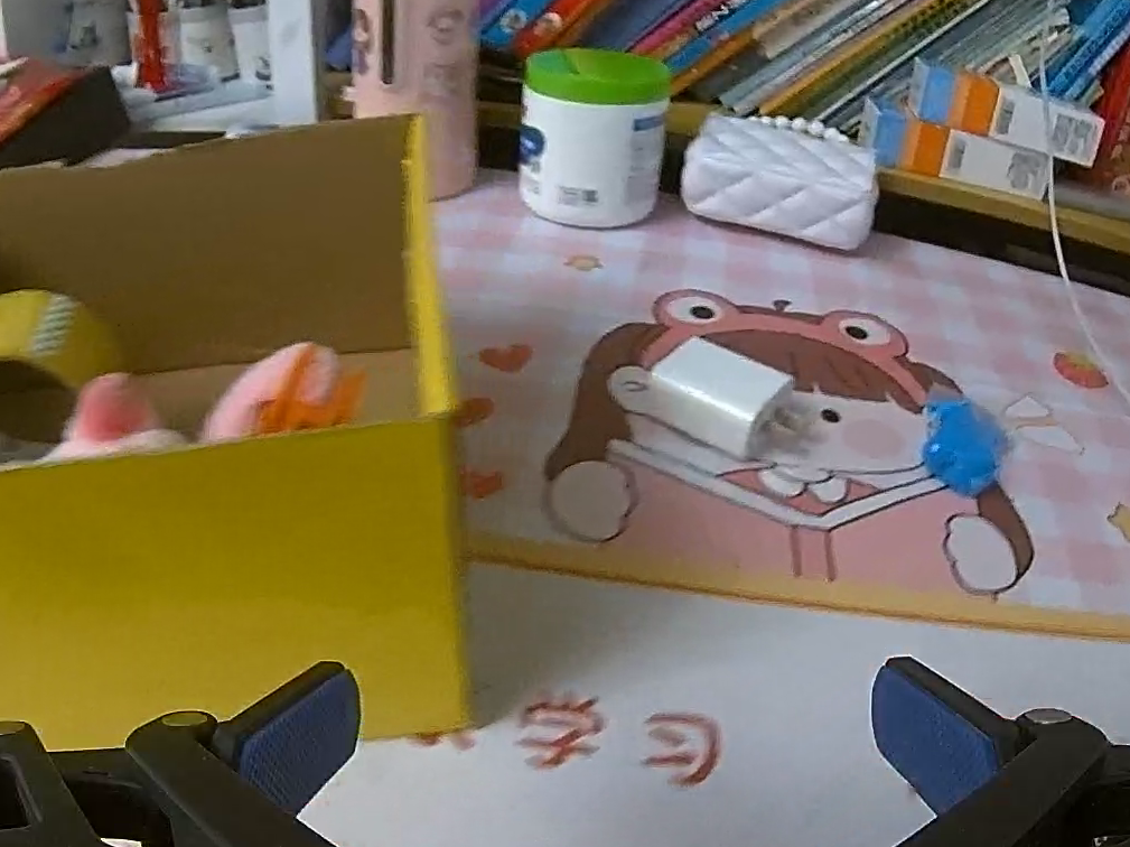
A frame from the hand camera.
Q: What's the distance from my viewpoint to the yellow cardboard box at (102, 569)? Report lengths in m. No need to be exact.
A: 0.17 metres
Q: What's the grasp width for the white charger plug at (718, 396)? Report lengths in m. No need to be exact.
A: 0.06 metres
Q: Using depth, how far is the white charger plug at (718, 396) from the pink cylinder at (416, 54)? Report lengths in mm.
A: 307 millimetres
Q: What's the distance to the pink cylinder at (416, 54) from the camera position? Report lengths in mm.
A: 464 millimetres
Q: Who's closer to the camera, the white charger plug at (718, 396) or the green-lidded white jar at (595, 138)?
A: the white charger plug
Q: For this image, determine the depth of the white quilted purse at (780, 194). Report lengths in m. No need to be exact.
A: 0.50 metres
